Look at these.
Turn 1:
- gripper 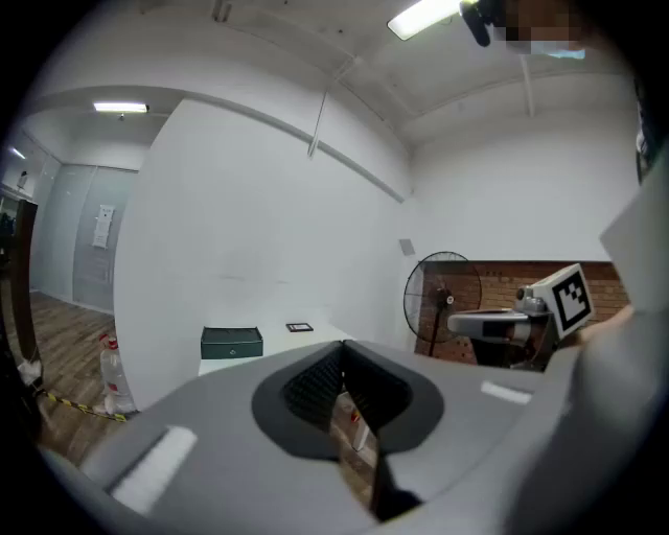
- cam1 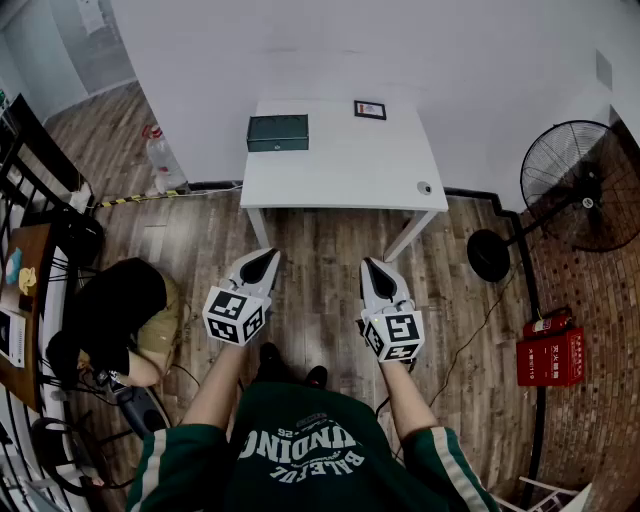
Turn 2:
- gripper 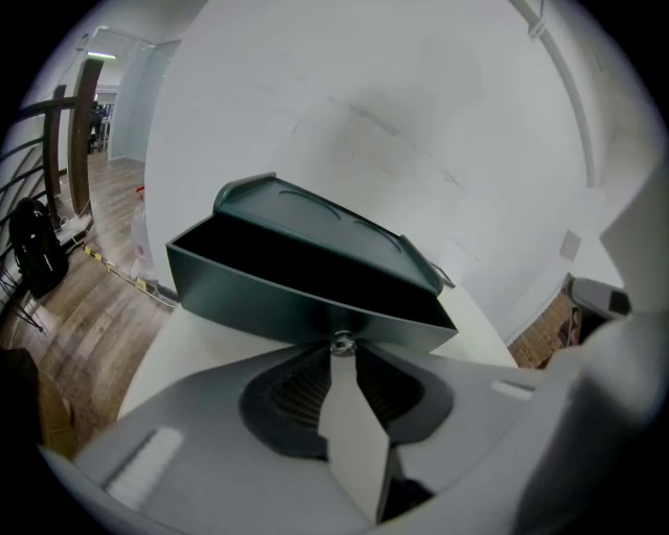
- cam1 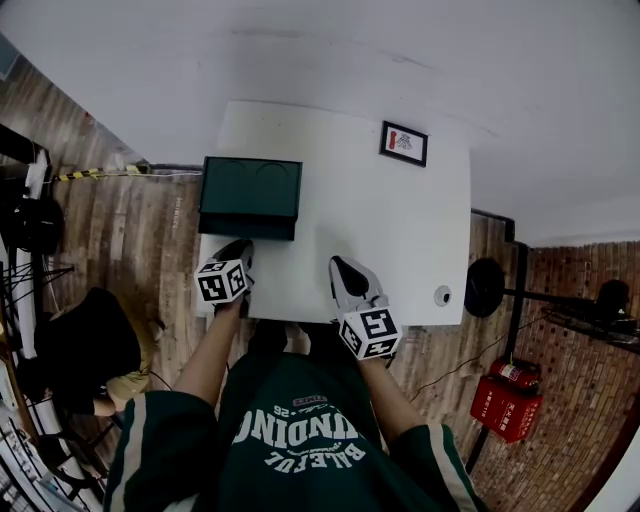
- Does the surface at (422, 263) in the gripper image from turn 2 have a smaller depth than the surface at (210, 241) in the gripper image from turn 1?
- Yes.
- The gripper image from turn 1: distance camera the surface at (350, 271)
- 1268 millimeters.
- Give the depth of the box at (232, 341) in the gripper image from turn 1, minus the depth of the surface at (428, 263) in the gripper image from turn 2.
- 303 millimeters.
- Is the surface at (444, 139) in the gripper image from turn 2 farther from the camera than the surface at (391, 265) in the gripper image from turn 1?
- No.
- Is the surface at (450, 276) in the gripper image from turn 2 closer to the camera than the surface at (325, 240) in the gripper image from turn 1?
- Yes.
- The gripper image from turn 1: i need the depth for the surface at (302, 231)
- 1011 millimeters.
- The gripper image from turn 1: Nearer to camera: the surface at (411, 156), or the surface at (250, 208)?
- The surface at (250, 208).
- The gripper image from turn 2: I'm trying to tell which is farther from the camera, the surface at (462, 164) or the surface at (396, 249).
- The surface at (462, 164).
